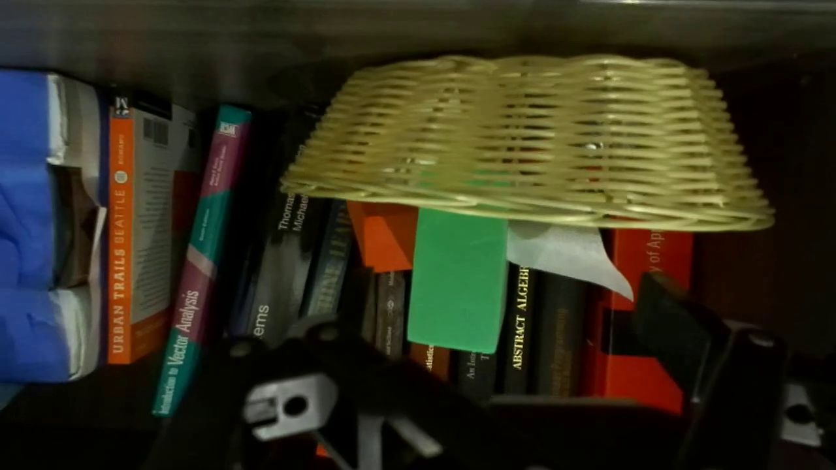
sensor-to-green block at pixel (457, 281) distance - 0.199 m
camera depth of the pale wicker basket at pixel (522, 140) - 0.179 m
